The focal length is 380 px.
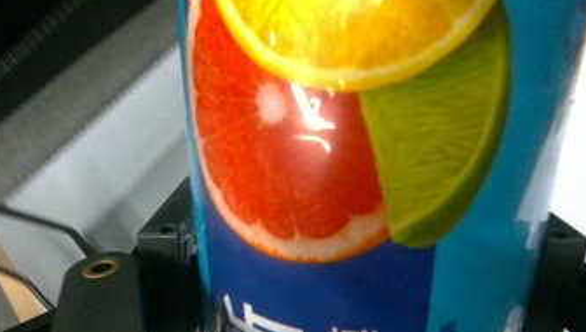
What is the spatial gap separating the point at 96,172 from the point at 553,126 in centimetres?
40.8

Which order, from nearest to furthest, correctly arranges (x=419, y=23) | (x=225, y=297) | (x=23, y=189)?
1. (x=419, y=23)
2. (x=225, y=297)
3. (x=23, y=189)

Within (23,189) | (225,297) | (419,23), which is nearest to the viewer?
(419,23)

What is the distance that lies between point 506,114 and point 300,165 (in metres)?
0.028

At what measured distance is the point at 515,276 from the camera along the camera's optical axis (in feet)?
0.205

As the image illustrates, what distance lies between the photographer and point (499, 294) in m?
0.061

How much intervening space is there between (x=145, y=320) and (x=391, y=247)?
0.129 ft

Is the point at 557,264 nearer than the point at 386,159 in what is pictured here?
No

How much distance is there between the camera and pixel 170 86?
0.408m

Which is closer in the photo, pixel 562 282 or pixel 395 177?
pixel 395 177

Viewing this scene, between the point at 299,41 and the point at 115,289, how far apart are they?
0.165ft

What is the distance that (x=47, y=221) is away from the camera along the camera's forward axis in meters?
0.376

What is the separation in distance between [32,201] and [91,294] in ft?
1.322

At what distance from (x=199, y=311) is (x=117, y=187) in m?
0.331

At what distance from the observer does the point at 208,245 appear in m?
0.067

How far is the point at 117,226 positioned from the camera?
0.358 meters

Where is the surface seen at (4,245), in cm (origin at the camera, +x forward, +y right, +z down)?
(38.0, -28.8, 7.9)

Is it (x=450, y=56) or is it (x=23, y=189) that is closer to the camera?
(x=450, y=56)

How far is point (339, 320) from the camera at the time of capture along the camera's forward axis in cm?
5.8

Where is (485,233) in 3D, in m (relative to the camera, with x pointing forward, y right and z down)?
(0.055, 0.029, 0.010)

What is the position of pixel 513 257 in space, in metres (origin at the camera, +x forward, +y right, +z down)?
(0.060, 0.036, 0.015)

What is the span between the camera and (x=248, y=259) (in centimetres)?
6.1

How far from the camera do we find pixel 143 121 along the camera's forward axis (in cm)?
39.8
